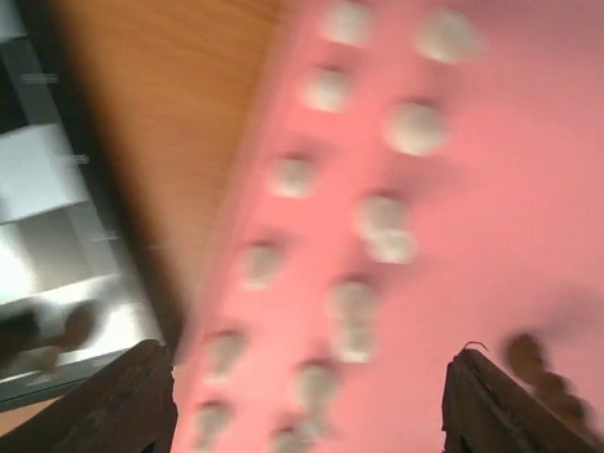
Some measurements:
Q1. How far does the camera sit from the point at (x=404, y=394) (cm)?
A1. 23.2 cm

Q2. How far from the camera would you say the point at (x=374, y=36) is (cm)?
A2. 18.8 cm

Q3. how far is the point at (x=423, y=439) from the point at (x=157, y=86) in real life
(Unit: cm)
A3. 19.6 cm

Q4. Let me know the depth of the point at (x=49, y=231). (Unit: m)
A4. 0.201 m

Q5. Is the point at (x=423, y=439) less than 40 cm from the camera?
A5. yep

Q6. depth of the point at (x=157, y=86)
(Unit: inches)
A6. 7.8 in

